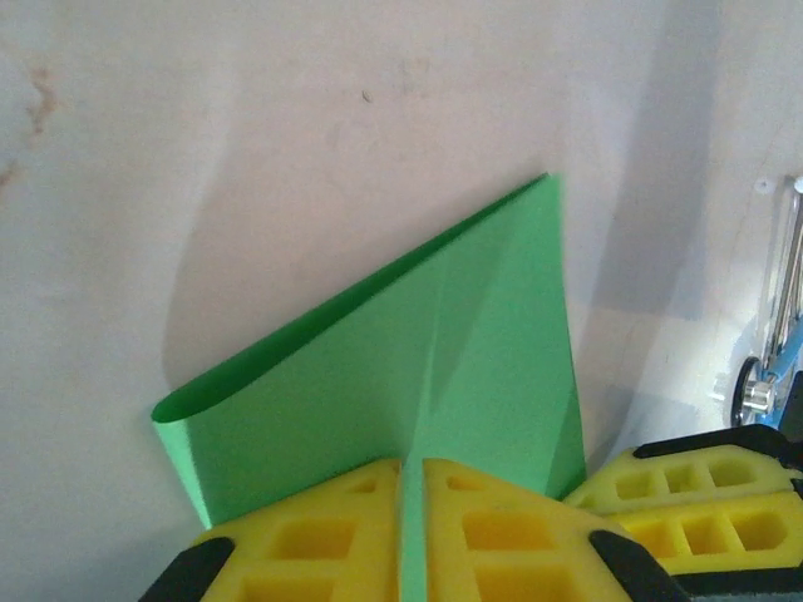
Input: Are my fingertips within 5.2 cm of the paper at <464, 339>? (Y/N)
Output: Y
